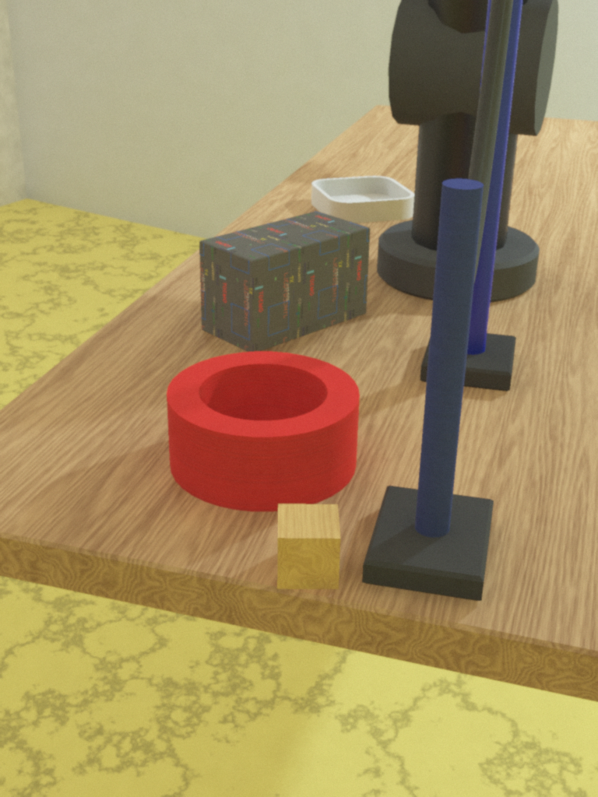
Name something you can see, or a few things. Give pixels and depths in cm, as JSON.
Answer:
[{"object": "tray", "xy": [363, 192], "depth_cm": 115.7}, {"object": "box", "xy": [283, 279], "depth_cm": 76.4}]

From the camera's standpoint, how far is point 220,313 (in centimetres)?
78.2

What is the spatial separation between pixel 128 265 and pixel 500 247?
2.88 metres

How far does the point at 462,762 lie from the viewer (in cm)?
160.5

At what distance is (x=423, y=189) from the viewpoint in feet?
2.87

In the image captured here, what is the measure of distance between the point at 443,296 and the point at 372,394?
0.24m

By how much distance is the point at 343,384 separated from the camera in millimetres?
615

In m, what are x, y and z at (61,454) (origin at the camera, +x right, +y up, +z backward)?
(-0.146, -0.035, -0.630)

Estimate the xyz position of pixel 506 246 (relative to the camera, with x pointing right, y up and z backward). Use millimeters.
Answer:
(181, 133, -898)

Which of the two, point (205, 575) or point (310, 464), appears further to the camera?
point (310, 464)

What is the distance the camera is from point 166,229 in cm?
402.0

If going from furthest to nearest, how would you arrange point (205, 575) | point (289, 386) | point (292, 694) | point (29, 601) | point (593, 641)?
point (29, 601) > point (292, 694) > point (289, 386) > point (205, 575) > point (593, 641)

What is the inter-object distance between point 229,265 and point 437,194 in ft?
0.69

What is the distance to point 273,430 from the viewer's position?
1.844 feet

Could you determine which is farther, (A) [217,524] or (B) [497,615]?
(A) [217,524]

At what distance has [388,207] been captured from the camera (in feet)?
3.52

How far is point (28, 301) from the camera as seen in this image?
3315mm

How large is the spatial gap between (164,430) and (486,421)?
21.1cm
